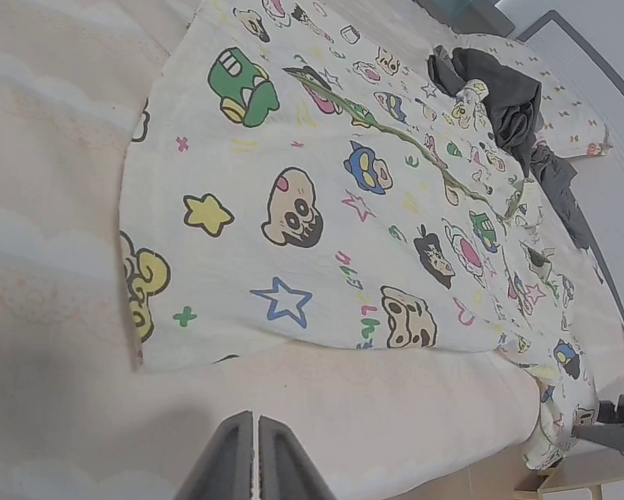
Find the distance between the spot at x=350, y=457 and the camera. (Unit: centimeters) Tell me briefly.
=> Along the camera's viewing axis, the spot at x=350, y=457 is 15.5 centimeters out.
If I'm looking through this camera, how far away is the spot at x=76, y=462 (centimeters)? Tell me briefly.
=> The camera sees the spot at x=76, y=462 at a depth of 8.4 centimeters.
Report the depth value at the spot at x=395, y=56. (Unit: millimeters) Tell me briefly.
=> The spot at x=395, y=56 sits 523 millimeters from the camera.
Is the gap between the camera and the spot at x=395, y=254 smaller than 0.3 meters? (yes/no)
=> Yes
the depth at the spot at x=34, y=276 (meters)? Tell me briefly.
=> From where the picture was taken, the spot at x=34, y=276 is about 0.095 meters away.
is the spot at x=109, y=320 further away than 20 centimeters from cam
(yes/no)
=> No
